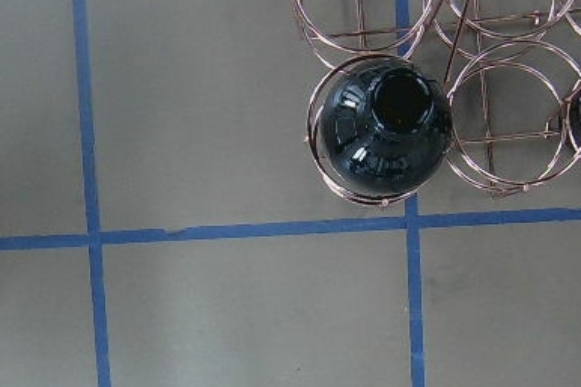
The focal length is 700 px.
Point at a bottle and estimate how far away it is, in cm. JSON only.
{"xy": [386, 116], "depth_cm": 27.7}
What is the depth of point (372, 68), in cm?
36.3
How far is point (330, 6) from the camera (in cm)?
52.1
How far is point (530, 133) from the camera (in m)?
0.53
